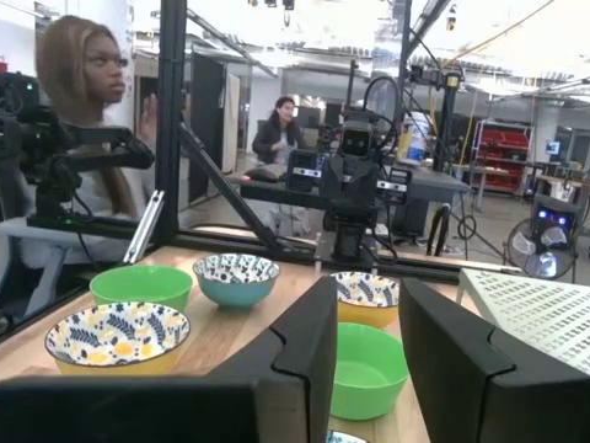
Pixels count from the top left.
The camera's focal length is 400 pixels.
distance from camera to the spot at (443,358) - 7 centimeters
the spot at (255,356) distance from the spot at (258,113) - 464 centimeters
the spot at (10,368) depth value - 41 centimeters
